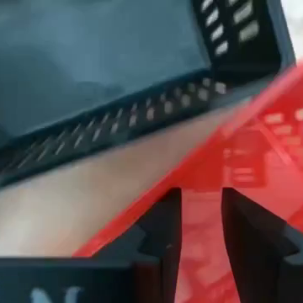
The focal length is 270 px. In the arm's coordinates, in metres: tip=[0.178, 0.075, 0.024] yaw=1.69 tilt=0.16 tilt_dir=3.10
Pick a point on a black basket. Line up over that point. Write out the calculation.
Black basket: at (77, 67)
Going straight down, the gripper lands at: (196, 172)
Offset right in the picture ≈ -0.059 m
Offset up in the picture ≈ 0.053 m
Picture right, in the arm's axes = (cos(yaw), sin(yaw)) = (cos(1.69), sin(1.69)) = (-0.119, 0.993)
Picture up, in the arm's axes = (-sin(yaw), cos(yaw)) = (-0.993, -0.119)
Move = offset right * picture right + offset up * picture up = -0.059 * (-0.119, 0.993) + 0.053 * (-0.993, -0.119) = (-0.046, -0.065) m
Goal = tip + move = (0.178, 0.075) + (-0.046, -0.065) = (0.132, 0.010) m
Distance to move = sqrt((-0.046)^2 + (-0.065)^2) = 0.080 m
Lined up before moving (within 0.02 m)? 0.080 >= 0.02, so no
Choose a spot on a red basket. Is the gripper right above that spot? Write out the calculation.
Red basket: at (289, 177)
Going straight down, the gripper lands at: (196, 172)
Offset right in the picture ≈ 0.049 m
Offset up in the picture ≈ -0.003 m
Picture right, in the arm's axes = (cos(yaw), sin(yaw)) = (cos(1.69), sin(1.69)) = (-0.119, 0.993)
Picture up, in the arm's axes = (-sin(yaw), cos(yaw)) = (-0.993, -0.119)
Move = offset right * picture right + offset up * picture up = 0.049 * (-0.119, 0.993) + (-0.003) * (-0.993, -0.119) = (-0.003, 0.049) m
Goal = tip + move = (0.178, 0.075) + (-0.003, 0.049) = (0.175, 0.124) m
Distance to move = sqrt((-0.003)^2 + 0.049^2) = 0.049 m
Lined up (within 0.02 m)? 0.049 >= 0.02, so no
